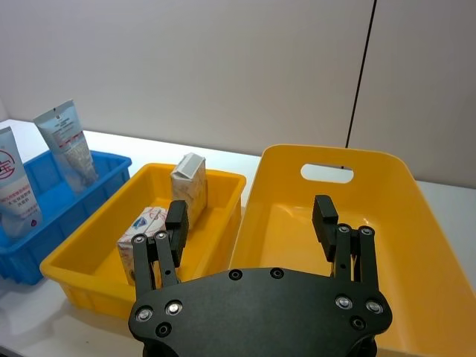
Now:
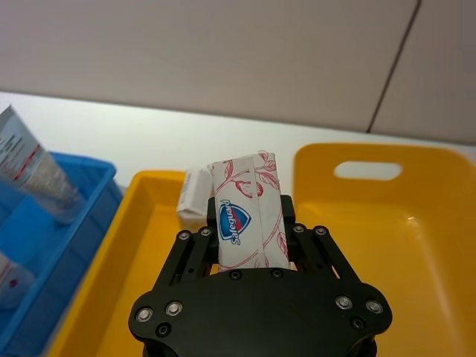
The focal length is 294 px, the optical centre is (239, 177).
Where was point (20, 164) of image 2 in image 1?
[66, 138]
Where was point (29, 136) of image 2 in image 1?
[77, 123]
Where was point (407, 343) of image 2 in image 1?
hidden
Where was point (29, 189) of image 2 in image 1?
[66, 158]
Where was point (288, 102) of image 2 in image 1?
[275, 140]
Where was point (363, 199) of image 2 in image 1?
hidden
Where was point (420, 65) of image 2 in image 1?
[371, 110]
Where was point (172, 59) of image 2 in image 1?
[188, 103]
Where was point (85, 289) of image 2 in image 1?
[90, 222]
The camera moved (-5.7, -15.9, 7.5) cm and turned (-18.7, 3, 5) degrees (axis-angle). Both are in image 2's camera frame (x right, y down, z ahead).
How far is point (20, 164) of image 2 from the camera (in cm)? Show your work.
Same point in image 1: (66, 138)
Lens distortion: small
Corrected for the turn = (66, 138) rotated by (18.7, -3, -5) degrees = (18, 48)
Parallax in y = 48 − 164 = -116 px
Pixels from centre = 48 − 177 = -129 px
Depth = (focal length × move down − pixels from centre × move ahead) / parallax = (294 × (-15.9) − (-129) × 7.5) / (-116) = (-4674.6 − (-967.5)) / (-116) = -3707.1 / (-116) = 32.0 cm
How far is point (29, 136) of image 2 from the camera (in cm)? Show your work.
Same point in image 1: (77, 123)
Lens distortion: small
Corrected for the turn = (77, 123) rotated by (18.7, -3, -5) degrees = (26, 28)
Parallax in y = 28 − 136 = -108 px
Pixels from centre = 28 − 177 = -149 px
Depth = (focal length × move down − pixels from centre × move ahead) / parallax = (294 × (-15.9) − (-149) × 7.5) / (-108) = (-4674.6 − (-1117.5)) / (-108) = -3557.1 / (-108) = 32.9 cm
